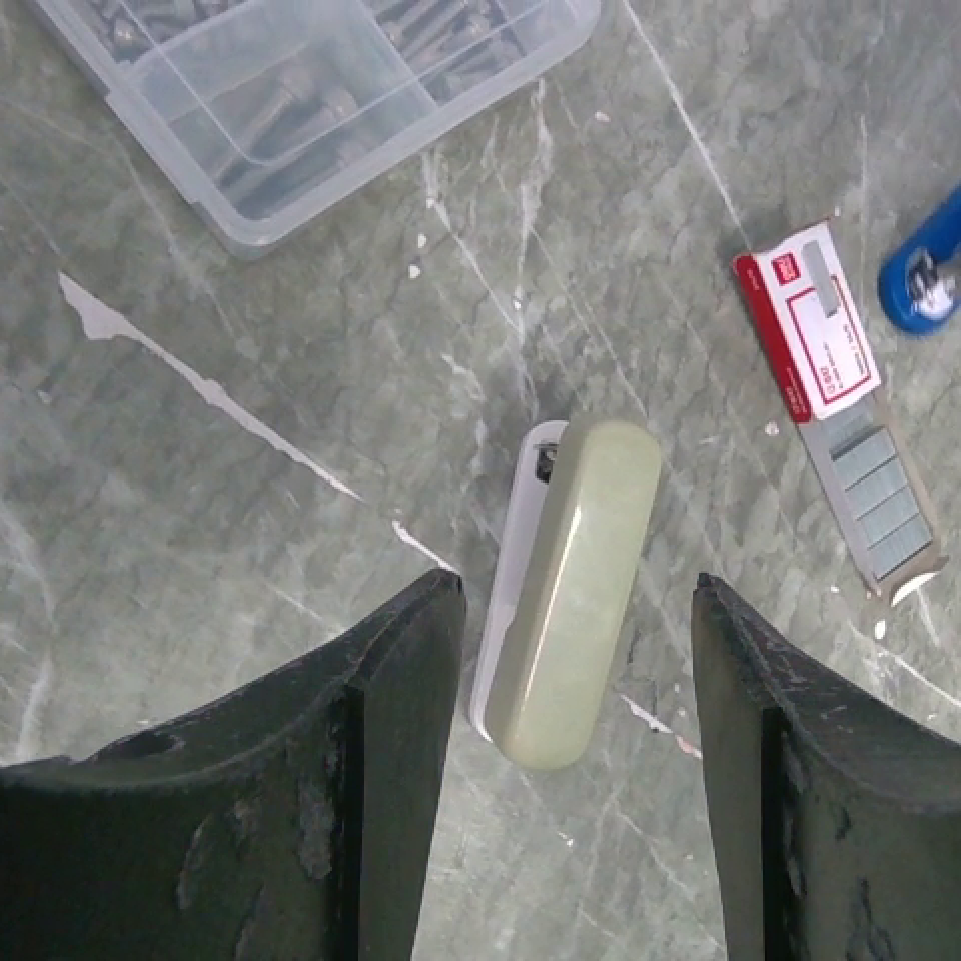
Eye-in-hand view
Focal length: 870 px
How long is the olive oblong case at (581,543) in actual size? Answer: about 3.9 inches
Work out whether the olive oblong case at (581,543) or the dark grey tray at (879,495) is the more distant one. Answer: the dark grey tray
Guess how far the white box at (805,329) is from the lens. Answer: about 12.6 inches
